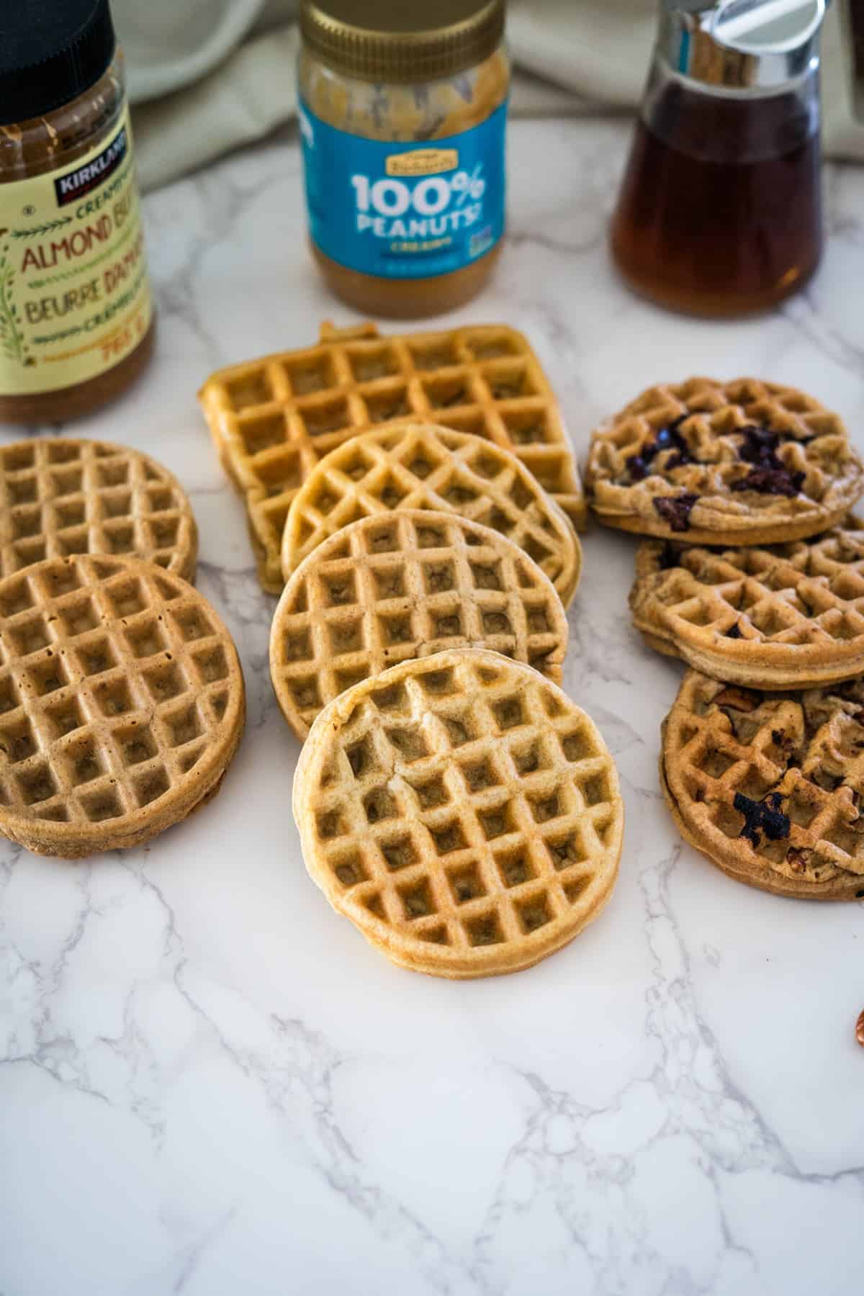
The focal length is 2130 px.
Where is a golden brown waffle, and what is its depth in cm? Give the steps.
Position in the image: (371, 394)
Edges: (210, 430), (549, 392)
Size in pixels = √((549 - 210)² + (430 - 392)²) = 341 px
Actual size ≈ 12.3 cm
Distance = focal length · actual size / size in pixels = 2130 · 12.3 / 341 = 76.8 cm
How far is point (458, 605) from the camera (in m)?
0.690
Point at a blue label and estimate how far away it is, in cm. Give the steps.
Position in the image: (405, 197)
Edges: (306, 194), (502, 200)
Size in pixels = √((502 - 306)² + (200 - 194)²) = 196 px
Actual size ≈ 7.1 cm
Distance = focal length · actual size / size in pixels = 2130 · 7.1 / 196 = 77.2 cm
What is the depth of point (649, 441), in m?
0.746
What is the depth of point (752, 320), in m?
0.822
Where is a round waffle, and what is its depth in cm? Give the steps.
Position in the image: (460, 814)
Edges: (325, 708), (592, 918)
Size in pixels = √((592 - 325)² + (918 - 708)²) = 340 px
Actual size ≈ 10.5 cm
Distance = focal length · actual size / size in pixels = 2130 · 10.5 / 340 = 65.8 cm
